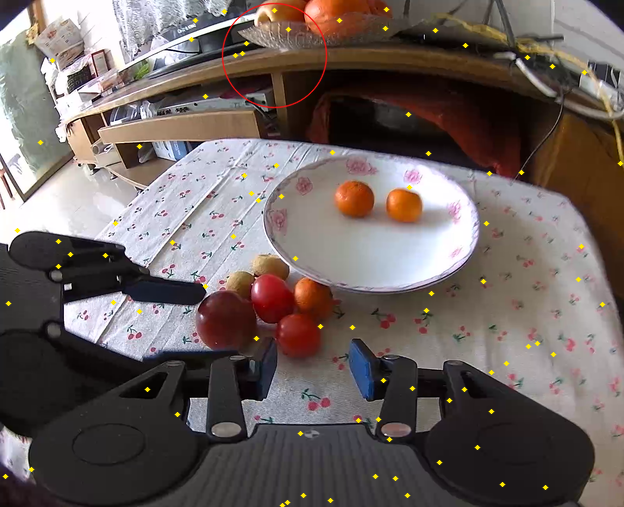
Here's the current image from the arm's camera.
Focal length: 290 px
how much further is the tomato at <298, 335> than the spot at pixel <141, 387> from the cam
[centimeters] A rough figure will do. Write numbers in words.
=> Eleven centimetres.
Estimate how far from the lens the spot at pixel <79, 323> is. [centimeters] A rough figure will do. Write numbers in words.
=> Twenty-one centimetres.
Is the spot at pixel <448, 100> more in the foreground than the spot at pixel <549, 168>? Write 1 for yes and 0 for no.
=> 0
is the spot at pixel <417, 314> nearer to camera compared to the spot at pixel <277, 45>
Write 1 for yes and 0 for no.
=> 1
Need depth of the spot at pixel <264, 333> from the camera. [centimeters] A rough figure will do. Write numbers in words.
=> Twenty centimetres.
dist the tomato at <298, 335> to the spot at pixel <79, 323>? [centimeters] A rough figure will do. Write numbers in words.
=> Twenty-two centimetres.
